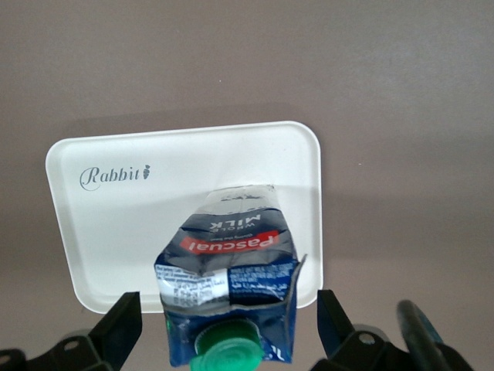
Robot, how far up or down in your own frame do you need to shift to line up with the dented blue milk carton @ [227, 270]? Up 2.5 cm
